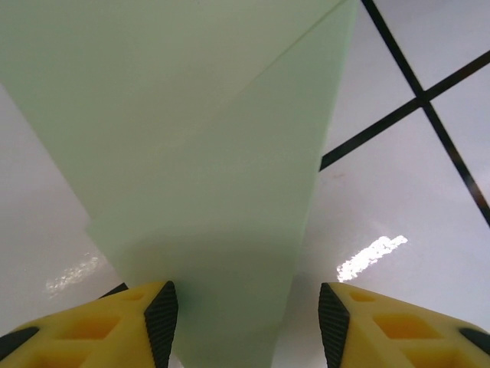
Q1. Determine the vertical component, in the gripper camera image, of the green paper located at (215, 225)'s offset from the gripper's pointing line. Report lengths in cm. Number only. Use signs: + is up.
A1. +1.5

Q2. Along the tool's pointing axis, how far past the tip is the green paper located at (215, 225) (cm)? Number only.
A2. 1.6

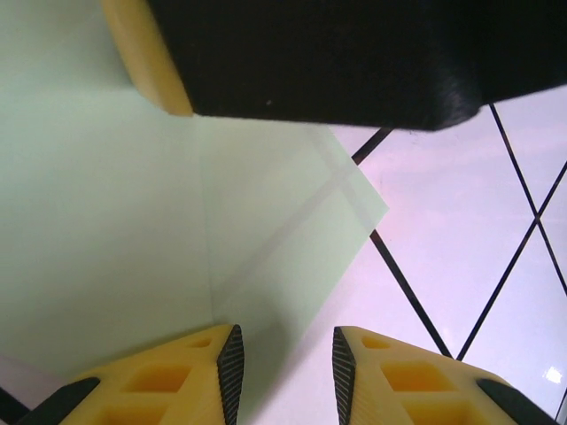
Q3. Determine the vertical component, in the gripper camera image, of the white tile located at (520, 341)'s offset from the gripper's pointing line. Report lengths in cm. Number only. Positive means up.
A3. -6.5

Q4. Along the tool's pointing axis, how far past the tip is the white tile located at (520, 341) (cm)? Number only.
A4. 6.3

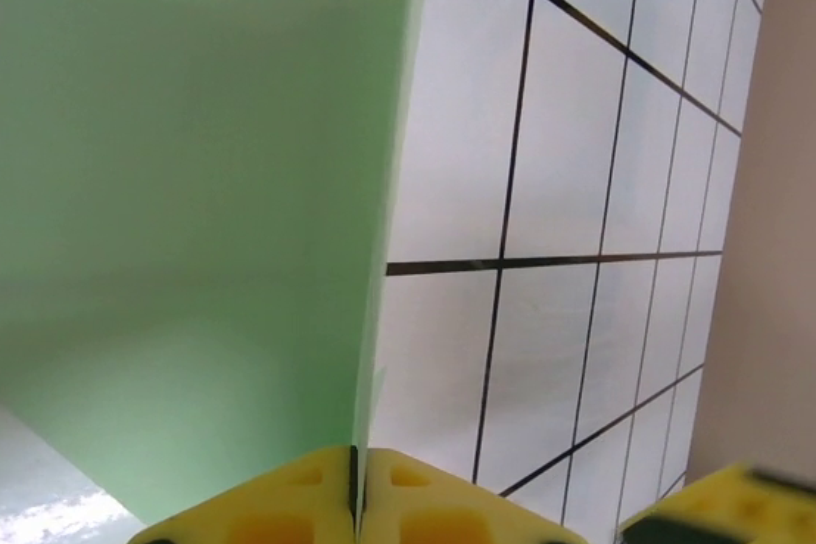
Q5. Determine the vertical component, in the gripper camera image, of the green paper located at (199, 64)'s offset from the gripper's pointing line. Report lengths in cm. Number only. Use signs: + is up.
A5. +5.7

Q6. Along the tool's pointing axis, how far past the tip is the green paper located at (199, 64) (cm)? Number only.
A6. 5.2

